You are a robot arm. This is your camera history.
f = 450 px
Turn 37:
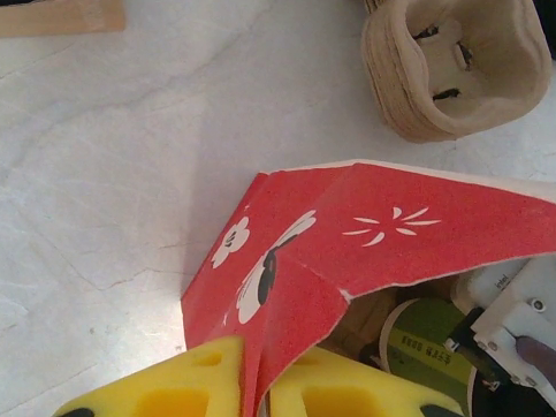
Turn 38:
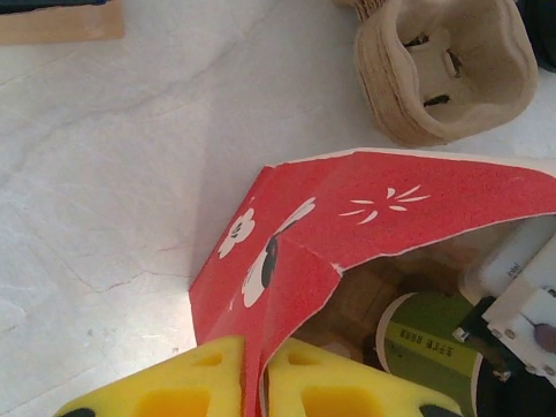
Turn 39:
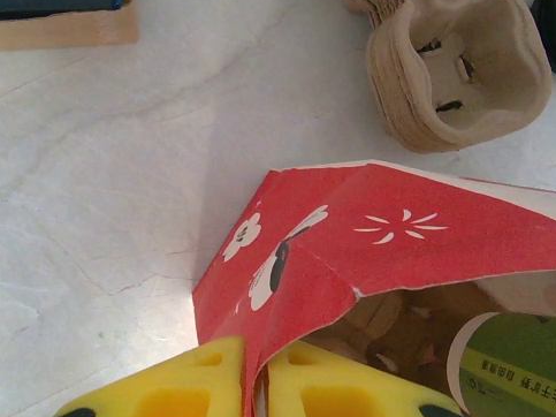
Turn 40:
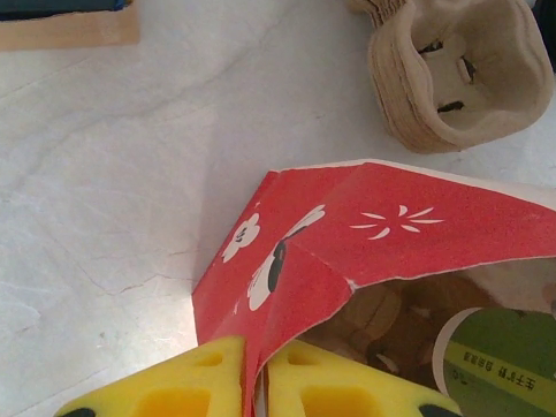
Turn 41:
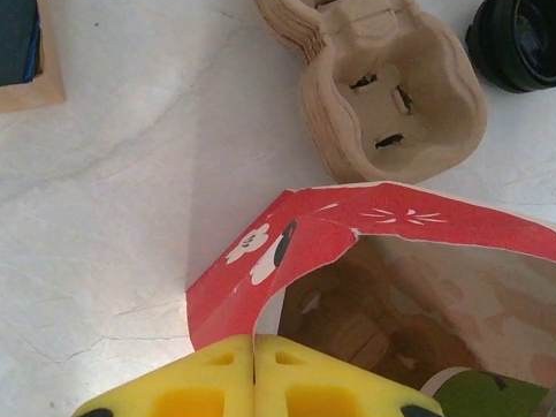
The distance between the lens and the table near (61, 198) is 31.2 centimetres.
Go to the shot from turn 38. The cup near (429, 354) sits 24.9 centimetres from the camera.
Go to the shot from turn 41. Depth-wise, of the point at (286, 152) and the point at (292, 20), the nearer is the point at (292, 20).
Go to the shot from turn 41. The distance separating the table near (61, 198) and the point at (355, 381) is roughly 29.4 centimetres.
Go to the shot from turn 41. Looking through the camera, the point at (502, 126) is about 40.4 centimetres away.
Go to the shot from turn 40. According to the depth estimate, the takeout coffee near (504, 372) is 21.6 centimetres from the camera.
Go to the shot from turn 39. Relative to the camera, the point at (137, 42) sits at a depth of 32.4 centimetres.
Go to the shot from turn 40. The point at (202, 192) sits 33.3 centimetres from the camera.
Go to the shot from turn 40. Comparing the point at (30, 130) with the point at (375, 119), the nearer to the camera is the point at (30, 130).
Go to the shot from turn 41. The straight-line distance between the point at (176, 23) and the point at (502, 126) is 29.1 centimetres.
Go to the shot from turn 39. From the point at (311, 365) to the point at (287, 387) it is 0.9 centimetres.
